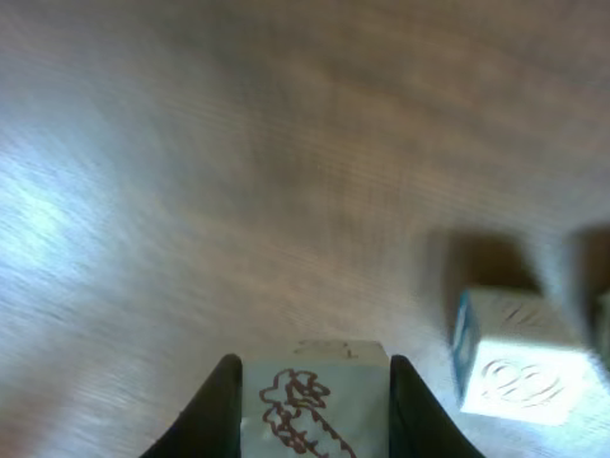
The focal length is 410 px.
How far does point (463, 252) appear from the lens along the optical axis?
150 mm

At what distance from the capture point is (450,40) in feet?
0.421

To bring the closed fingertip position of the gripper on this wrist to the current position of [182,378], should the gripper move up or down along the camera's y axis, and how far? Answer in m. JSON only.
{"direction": "down", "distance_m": 0.037}

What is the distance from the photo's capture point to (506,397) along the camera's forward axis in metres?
0.132

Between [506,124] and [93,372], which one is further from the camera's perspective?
[93,372]

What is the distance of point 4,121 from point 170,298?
3.90 inches

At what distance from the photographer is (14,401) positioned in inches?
8.97

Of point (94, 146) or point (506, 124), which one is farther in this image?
point (94, 146)

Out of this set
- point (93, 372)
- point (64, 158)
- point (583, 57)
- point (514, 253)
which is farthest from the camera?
point (93, 372)

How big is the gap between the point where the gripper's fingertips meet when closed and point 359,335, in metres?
0.079

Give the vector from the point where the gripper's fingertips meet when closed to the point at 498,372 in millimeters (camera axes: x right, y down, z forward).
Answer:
(60, 11, 34)

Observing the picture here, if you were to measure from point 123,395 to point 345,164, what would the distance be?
0.162 m

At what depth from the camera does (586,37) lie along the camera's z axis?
0.397 ft

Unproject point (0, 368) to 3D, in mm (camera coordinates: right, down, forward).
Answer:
(-161, 74, 220)

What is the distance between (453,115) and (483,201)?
3.2cm

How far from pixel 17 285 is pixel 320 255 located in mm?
149

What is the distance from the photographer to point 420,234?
0.496ft

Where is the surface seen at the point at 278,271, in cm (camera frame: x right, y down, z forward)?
(-1.0, 1.7, 16.8)

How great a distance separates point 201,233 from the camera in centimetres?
16.9

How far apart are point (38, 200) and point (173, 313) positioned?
0.076 metres

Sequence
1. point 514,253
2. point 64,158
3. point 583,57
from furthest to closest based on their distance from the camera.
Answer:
1. point 64,158
2. point 514,253
3. point 583,57

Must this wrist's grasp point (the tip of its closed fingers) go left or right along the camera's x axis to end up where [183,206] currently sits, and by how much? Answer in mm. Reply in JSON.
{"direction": "left", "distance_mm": 51}

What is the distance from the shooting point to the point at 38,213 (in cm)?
18.2

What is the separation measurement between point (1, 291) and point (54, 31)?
0.416 feet

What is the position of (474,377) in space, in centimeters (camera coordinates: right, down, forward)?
(5.5, 4.8, 13.2)

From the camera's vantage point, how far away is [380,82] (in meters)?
0.137

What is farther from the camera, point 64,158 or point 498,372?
point 64,158
